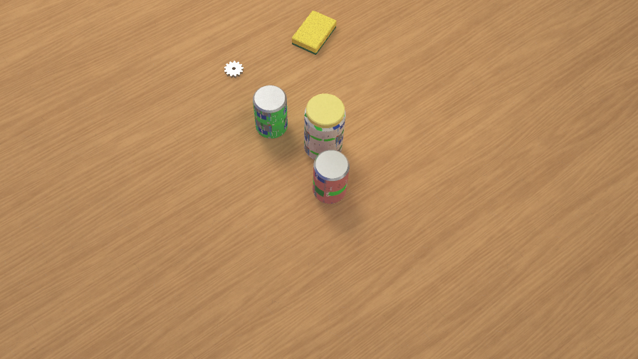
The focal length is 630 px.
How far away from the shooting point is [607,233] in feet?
4.434

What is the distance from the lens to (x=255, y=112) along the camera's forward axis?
54.14 inches

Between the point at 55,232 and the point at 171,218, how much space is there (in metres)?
0.238

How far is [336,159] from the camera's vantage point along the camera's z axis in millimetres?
1295

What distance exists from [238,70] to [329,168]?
0.404m

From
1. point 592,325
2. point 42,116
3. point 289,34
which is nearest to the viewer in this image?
point 592,325

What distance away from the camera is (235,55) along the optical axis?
155.9cm

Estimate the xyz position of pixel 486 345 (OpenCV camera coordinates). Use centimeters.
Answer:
(32.6, 32.3, 122.7)

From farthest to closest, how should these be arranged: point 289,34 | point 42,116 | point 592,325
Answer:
point 289,34 > point 42,116 > point 592,325

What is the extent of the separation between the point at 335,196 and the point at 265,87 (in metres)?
0.284

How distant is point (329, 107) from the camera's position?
131.0 centimetres

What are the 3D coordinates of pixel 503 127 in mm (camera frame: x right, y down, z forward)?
(432, -121, 1477)

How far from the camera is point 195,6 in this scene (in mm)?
1636

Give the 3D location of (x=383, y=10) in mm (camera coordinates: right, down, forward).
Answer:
(168, -441, 1647)

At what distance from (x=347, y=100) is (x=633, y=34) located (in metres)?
0.777

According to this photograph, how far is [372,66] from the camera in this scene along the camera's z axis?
5.102 ft

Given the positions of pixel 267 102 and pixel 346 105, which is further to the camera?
pixel 346 105

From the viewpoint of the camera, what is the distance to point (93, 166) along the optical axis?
1397mm

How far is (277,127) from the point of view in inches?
55.30

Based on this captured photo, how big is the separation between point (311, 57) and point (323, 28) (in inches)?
3.26

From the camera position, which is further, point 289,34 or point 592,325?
point 289,34

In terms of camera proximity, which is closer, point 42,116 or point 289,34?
point 42,116

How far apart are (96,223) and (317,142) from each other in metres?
0.496
